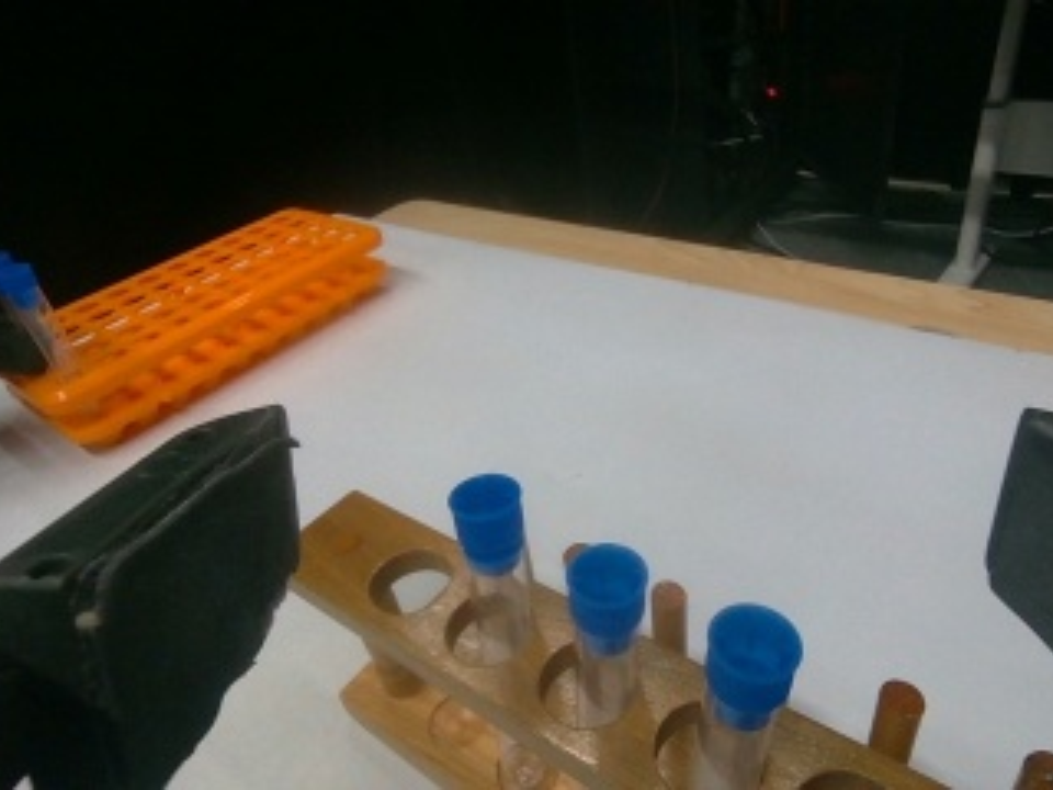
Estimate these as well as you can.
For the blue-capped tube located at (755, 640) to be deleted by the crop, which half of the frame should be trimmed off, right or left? right
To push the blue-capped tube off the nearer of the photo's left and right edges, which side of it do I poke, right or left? left
